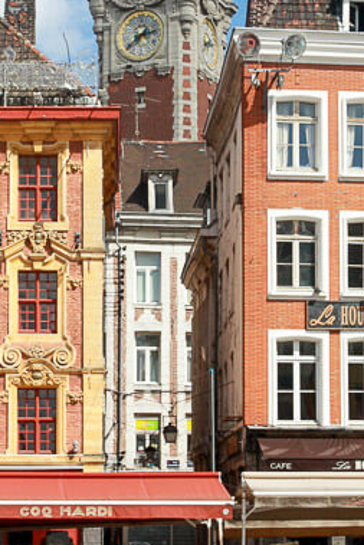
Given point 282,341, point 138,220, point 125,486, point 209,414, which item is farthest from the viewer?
point 138,220

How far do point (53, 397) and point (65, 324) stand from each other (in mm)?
1622

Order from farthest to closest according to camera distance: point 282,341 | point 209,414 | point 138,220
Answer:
point 138,220 → point 209,414 → point 282,341

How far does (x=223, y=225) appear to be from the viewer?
143 ft

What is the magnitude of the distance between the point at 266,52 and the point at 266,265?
471 centimetres

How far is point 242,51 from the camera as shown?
35988mm

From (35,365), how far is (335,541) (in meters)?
7.67

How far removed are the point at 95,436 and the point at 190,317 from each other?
28.0 meters

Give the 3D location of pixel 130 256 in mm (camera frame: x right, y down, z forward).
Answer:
(-2007, -613, 64121)

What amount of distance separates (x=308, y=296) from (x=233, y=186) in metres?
4.91

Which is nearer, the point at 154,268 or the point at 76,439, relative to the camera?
the point at 76,439

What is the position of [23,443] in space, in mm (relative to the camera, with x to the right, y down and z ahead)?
(-3451, 3725, 36272)

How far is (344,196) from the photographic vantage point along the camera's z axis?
119ft

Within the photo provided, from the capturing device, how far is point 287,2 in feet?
126

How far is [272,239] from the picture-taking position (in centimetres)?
3604

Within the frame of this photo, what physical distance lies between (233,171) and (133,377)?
2472 centimetres

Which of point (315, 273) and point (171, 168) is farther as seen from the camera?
point (171, 168)

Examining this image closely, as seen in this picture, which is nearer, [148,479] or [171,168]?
[148,479]

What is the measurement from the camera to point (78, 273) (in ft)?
120

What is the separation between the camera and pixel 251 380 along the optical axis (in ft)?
117

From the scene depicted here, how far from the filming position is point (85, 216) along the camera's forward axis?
1451 inches

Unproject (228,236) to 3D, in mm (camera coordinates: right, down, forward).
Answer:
(1172, -916, 42147)

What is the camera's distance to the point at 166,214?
64672 mm
